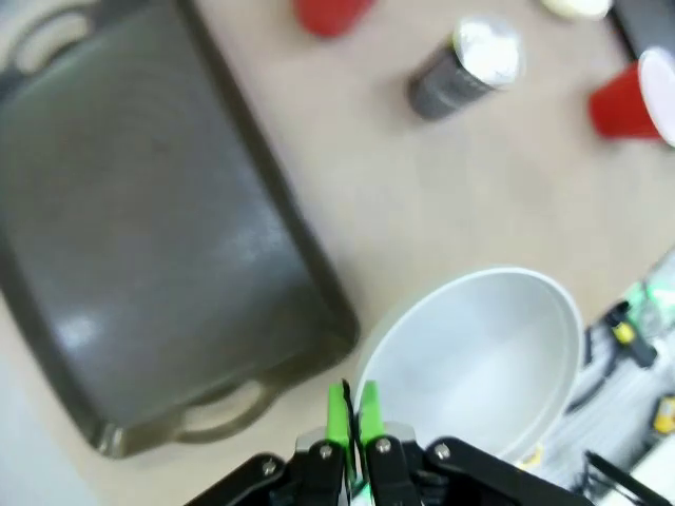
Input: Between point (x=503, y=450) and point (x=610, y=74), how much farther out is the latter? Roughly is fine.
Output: 14cm
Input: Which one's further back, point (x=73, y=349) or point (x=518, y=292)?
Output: Point (x=73, y=349)
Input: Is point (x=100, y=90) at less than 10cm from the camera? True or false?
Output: False
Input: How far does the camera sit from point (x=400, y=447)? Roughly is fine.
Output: 9cm
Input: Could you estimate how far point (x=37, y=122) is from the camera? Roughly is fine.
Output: 25cm
